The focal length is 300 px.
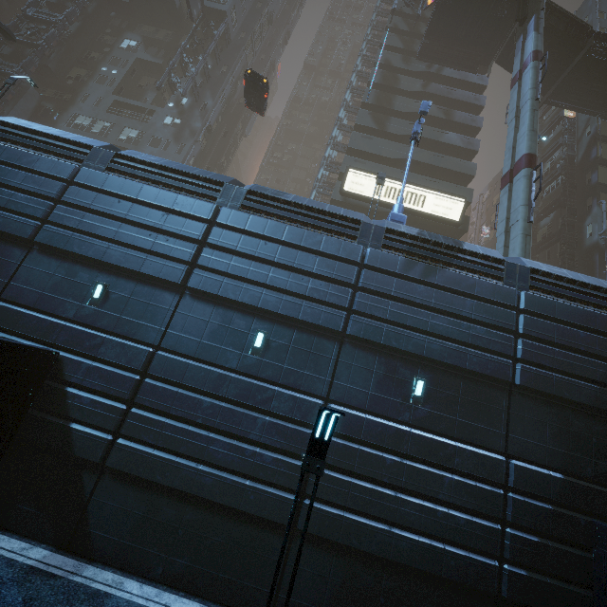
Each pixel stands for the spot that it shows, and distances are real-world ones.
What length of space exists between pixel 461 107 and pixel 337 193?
1773cm

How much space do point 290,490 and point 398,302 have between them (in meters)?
7.24

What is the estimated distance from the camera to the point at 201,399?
9.71 metres

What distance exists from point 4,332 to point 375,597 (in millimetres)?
14259

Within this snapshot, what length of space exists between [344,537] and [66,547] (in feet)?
26.2

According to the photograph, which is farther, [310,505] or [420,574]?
[420,574]

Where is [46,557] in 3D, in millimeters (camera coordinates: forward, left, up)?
(8117, 6862, -6785)

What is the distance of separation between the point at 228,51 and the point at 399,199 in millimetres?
34529

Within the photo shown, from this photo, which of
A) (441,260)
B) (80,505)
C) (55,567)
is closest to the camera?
(55,567)

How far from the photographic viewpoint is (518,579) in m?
8.59

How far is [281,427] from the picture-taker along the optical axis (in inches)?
376

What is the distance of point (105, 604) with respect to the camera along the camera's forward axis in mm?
7199

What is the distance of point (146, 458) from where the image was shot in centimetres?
912

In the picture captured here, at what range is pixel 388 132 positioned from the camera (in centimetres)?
2894

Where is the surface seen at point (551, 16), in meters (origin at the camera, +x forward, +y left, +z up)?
(24.95, -20.39, 23.59)

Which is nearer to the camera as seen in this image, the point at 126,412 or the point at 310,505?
the point at 310,505

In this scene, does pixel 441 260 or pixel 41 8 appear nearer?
pixel 441 260

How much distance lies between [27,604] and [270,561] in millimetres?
5510

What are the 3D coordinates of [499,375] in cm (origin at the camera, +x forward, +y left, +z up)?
(1039, -671, -245)

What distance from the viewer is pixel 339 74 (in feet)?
225

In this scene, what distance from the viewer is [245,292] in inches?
429

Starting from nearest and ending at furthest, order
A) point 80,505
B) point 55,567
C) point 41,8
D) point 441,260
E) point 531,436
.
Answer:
point 55,567 < point 80,505 < point 531,436 < point 441,260 < point 41,8

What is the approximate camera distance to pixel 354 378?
1034cm
